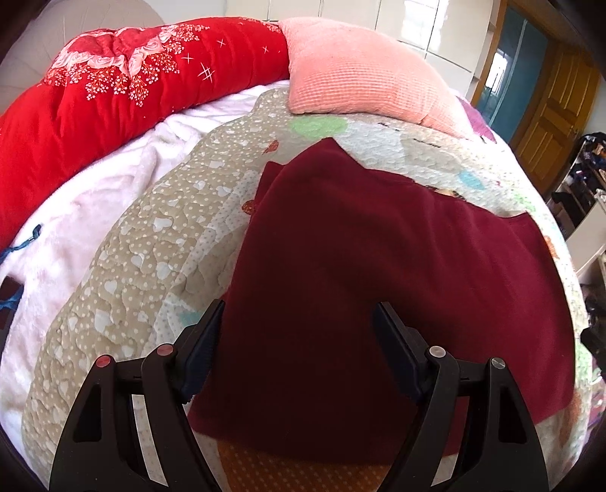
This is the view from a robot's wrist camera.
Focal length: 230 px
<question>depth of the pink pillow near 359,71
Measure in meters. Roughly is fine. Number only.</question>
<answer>0.29</answer>
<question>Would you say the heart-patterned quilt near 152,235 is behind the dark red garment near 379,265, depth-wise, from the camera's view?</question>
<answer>Yep</answer>
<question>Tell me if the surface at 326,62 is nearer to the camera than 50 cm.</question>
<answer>Yep</answer>
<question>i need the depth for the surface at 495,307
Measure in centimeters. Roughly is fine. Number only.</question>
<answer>13</answer>
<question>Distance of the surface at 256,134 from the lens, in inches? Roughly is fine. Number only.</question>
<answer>11</answer>
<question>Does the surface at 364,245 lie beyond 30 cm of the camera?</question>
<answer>Nope</answer>
